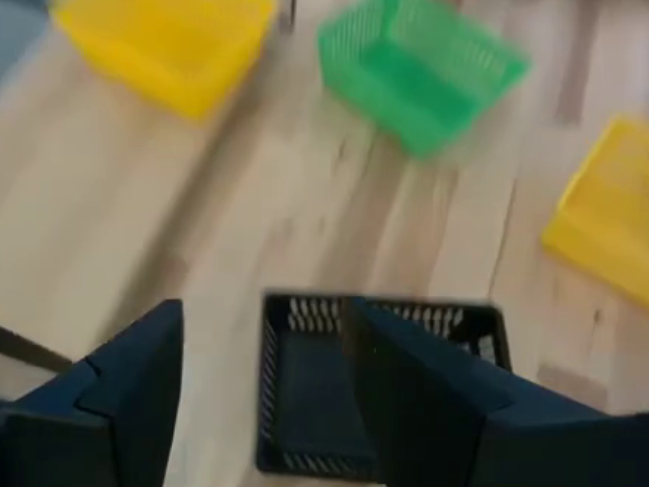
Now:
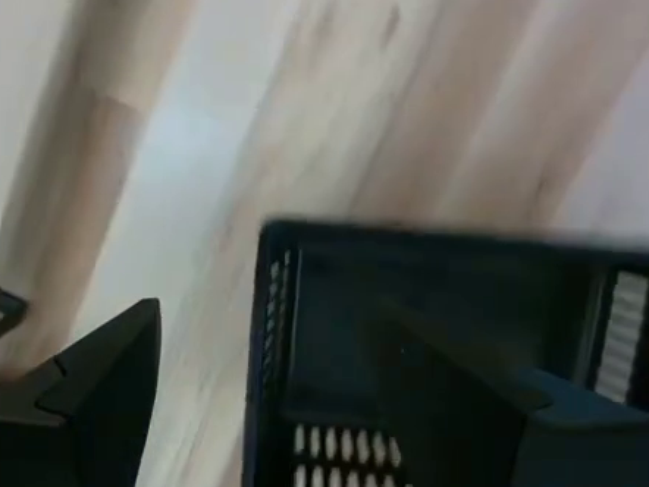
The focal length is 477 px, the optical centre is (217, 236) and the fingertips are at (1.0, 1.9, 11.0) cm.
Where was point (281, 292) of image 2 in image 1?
[275, 349]
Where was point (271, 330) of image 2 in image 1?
[270, 379]
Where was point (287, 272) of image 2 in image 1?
[278, 334]
